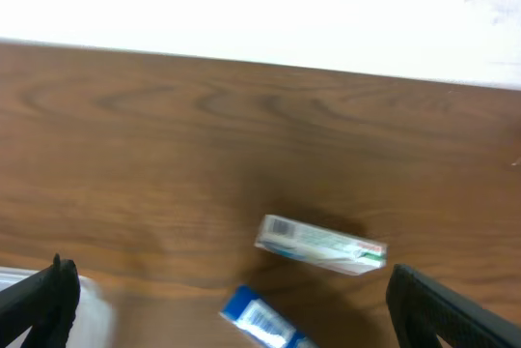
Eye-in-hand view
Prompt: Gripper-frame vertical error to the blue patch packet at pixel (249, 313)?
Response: Move the gripper 11.4 centimetres down.

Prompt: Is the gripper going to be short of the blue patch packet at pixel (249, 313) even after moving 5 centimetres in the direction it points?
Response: yes

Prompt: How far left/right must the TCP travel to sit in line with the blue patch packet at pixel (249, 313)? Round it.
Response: Roughly 1 centimetre to the right.

